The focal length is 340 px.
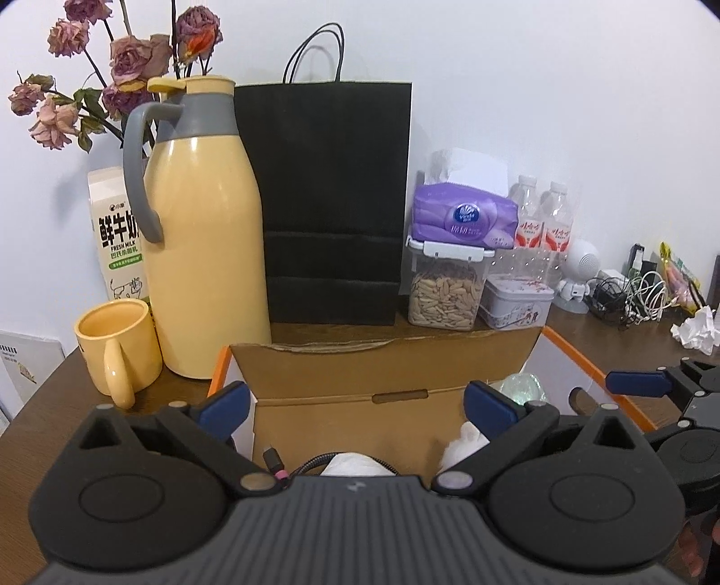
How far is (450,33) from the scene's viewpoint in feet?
1.30

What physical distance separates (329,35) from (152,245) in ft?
1.34

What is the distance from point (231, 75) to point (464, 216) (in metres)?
0.42

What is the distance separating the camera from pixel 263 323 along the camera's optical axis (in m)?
0.37

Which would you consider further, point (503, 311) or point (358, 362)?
point (503, 311)

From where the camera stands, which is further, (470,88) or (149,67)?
(470,88)

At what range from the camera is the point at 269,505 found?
2.05 inches

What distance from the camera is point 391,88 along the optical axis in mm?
344

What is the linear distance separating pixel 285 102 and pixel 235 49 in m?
0.19

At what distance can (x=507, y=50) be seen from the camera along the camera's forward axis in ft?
1.33

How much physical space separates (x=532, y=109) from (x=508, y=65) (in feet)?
0.28

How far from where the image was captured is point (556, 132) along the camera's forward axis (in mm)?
464

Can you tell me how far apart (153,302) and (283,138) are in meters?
0.25

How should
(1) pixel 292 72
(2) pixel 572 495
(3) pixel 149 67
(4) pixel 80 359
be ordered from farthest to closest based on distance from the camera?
1. (1) pixel 292 72
2. (4) pixel 80 359
3. (3) pixel 149 67
4. (2) pixel 572 495

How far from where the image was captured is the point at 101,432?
0.07m

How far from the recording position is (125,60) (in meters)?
0.22

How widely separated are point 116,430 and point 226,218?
0.840 ft

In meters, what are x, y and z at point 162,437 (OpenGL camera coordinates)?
(-0.056, -0.039, -0.079)

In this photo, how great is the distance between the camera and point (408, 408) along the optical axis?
0.31 m

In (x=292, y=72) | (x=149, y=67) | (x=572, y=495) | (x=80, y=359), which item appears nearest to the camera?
(x=572, y=495)

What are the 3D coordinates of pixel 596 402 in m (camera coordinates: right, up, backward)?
(0.219, -0.094, -0.241)

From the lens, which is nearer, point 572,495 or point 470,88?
point 572,495

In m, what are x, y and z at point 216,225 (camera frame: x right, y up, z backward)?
(-0.130, 0.070, -0.285)
